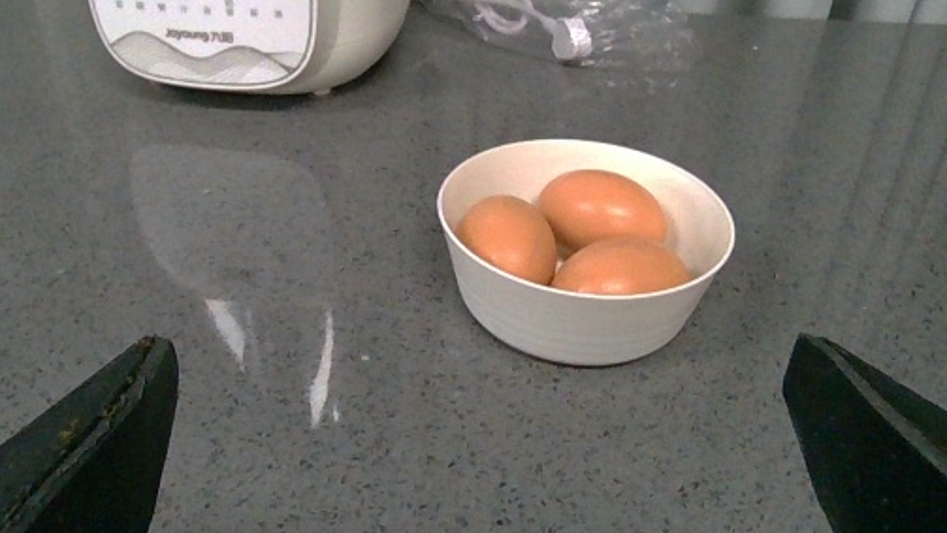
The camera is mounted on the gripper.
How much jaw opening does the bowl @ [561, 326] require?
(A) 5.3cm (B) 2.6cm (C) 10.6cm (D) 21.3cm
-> (C) 10.6cm
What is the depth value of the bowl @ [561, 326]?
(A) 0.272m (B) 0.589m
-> (A) 0.272m
